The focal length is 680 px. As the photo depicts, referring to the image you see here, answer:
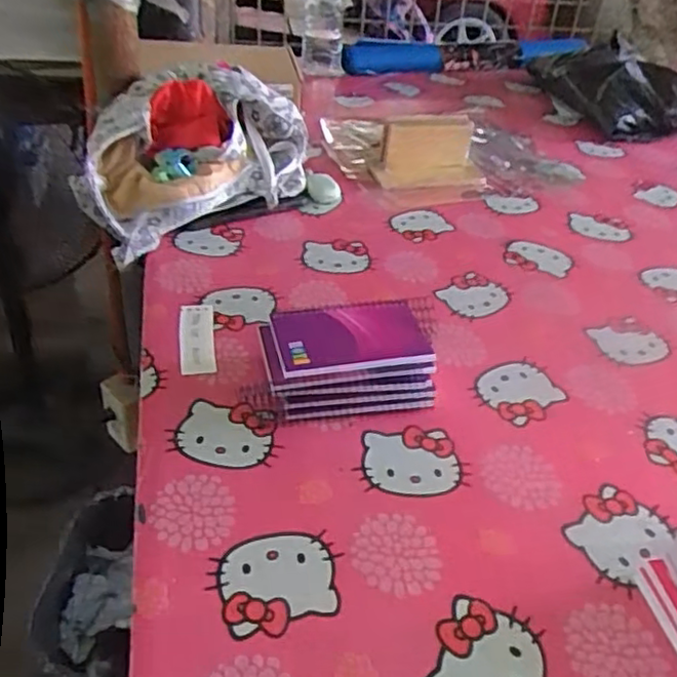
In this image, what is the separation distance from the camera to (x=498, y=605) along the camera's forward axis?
45.4 centimetres

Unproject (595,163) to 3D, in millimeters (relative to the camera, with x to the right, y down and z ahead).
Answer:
(412, -280, 1087)

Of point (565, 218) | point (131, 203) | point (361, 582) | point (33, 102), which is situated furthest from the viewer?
point (33, 102)

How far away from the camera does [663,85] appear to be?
3.938 feet

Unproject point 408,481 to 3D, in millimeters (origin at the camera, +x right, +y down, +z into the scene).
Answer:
(56, 113, 536)

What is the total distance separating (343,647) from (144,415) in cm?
25.9

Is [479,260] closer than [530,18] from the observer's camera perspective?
Yes

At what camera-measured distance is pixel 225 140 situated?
0.851 m

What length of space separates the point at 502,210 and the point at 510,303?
0.226 metres

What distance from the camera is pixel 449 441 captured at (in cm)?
57.0

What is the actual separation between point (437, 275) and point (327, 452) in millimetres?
303

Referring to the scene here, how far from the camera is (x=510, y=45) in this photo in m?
1.455

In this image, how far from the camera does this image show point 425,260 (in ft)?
2.638

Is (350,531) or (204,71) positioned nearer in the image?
(350,531)

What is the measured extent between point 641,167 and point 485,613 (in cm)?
85.4

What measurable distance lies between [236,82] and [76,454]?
1.096 m

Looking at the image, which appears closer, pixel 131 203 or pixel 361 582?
pixel 361 582

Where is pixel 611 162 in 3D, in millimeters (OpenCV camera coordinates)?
(440, -283, 1090)

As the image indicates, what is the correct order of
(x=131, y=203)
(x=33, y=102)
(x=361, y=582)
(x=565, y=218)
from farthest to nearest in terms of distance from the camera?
(x=33, y=102), (x=565, y=218), (x=131, y=203), (x=361, y=582)

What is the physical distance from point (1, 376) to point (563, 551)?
1.496 metres

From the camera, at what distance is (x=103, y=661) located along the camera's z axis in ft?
3.428

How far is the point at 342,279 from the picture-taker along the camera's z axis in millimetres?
760

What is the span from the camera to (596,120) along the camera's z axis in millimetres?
1195
